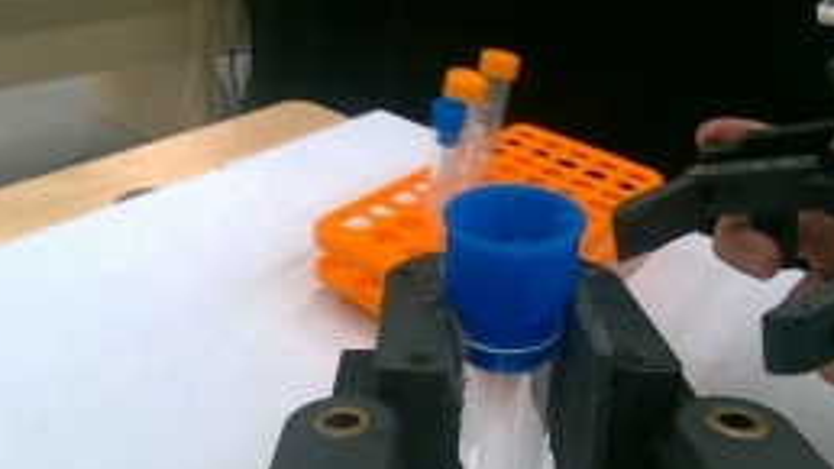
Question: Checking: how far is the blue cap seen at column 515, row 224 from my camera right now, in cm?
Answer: 10.3 centimetres.

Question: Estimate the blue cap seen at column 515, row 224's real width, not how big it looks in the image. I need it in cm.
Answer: 1.7 centimetres.

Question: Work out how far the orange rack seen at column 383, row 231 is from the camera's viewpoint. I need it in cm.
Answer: 38.4 centimetres.

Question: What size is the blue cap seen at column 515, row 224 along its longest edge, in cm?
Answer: 2.7 centimetres.

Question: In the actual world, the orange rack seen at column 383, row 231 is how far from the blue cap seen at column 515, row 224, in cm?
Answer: 28.5 centimetres.

